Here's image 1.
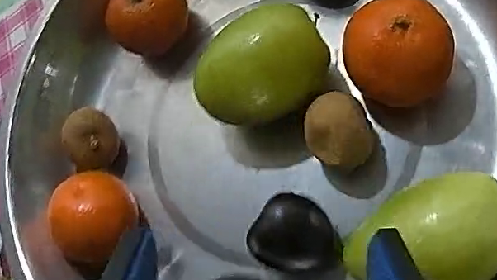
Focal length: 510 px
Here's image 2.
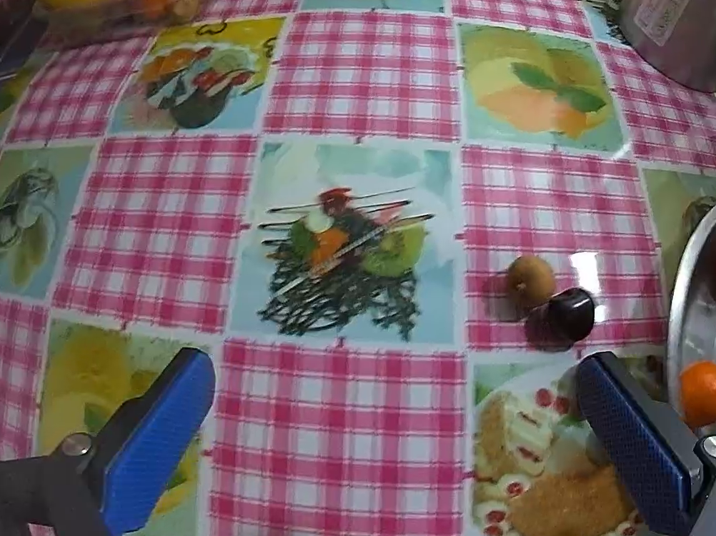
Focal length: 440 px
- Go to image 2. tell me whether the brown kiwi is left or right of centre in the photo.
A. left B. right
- B
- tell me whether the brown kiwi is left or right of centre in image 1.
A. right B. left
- B
